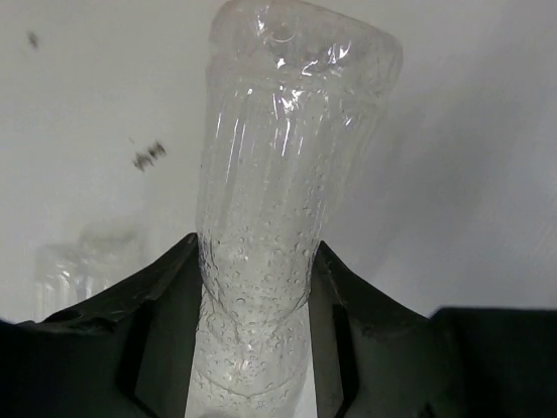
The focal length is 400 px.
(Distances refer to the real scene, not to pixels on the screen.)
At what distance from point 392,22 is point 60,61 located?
0.275 metres

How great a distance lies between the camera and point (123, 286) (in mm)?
95

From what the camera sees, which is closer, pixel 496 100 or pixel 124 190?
pixel 496 100

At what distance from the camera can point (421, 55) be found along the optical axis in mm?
281

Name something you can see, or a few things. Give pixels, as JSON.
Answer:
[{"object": "crinkly clear bottle", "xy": [292, 129]}]

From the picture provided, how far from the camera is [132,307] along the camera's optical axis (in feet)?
0.261

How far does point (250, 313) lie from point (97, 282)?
0.224 meters

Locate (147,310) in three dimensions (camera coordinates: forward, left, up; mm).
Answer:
(82, 27, -21)

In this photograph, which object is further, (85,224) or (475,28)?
(85,224)

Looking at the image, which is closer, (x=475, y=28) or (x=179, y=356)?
(x=179, y=356)

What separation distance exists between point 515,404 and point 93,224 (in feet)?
1.102

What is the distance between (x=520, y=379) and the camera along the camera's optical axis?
3.0 centimetres

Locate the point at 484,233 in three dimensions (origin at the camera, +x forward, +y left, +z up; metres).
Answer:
(0.269, -0.140, -0.017)

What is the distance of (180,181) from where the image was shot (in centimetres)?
30.9

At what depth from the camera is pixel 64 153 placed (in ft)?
1.076

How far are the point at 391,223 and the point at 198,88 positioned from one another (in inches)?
7.06

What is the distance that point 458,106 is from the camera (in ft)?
0.905

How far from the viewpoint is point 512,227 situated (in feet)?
0.875
